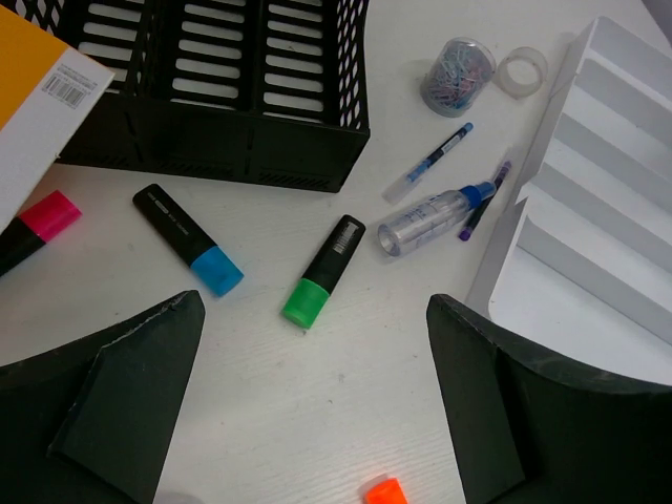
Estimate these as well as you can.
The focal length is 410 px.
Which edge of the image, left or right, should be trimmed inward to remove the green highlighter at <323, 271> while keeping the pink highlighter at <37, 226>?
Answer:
right
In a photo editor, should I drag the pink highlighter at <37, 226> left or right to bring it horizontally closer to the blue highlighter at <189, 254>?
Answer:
right
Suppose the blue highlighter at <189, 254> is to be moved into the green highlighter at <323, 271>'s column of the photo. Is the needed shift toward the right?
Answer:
yes
